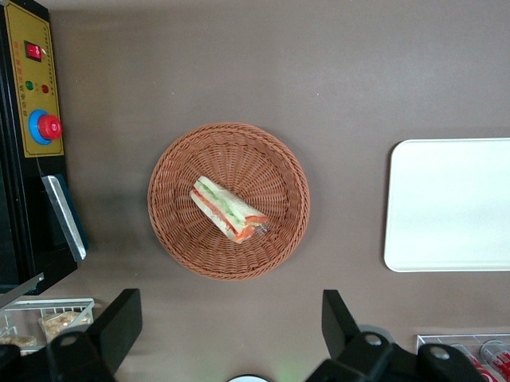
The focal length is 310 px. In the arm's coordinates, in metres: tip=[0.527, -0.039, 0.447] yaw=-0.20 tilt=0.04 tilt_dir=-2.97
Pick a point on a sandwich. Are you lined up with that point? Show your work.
Sandwich: pixel (228, 209)
Spot straight below the gripper: (258, 181)
Gap right in the image ≈ -0.047 m
Gap up in the image ≈ -0.035 m
Image right, in the arm's axes = (cos(yaw), sin(yaw)) = (cos(-0.20), sin(-0.20)) = (0.980, -0.199)
Image up, in the arm's axes = (-sin(yaw), cos(yaw)) = (0.199, 0.980)
Move = gap right × image right + gap up × image up = -0.047 × (0.980, -0.199) + (-0.035) × (0.199, 0.980) = (-0.053, -0.025) m
Target = tip + move = (0.527, -0.039) + (-0.053, -0.025) = (0.474, -0.064) m
Distance to move = √((-0.053)² + (-0.025)²) = 0.059 m
Lined up (within 0.02 m)? 0.059 ≥ 0.02, so no
